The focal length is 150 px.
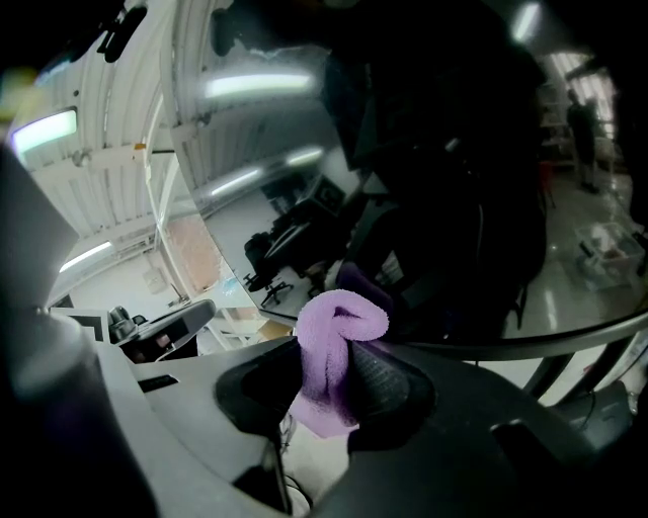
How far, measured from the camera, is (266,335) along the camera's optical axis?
0.49 metres

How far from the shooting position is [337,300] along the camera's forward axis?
0.10 m

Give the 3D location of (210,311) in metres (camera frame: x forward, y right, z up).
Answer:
(0.167, -0.154, -0.071)

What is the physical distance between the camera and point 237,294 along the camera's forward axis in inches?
12.87

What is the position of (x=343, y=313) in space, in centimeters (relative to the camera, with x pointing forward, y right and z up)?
(9.8, 1.1, -3.7)

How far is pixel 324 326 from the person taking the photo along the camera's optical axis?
0.09 metres

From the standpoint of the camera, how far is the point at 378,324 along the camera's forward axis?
95 mm

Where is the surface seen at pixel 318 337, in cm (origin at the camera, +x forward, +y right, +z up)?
(9.2, -0.6, -5.2)

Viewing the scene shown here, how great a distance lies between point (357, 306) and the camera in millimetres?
96

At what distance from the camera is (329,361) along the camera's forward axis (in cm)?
9.4

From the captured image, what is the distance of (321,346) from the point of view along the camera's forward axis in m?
0.09

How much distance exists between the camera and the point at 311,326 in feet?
0.30
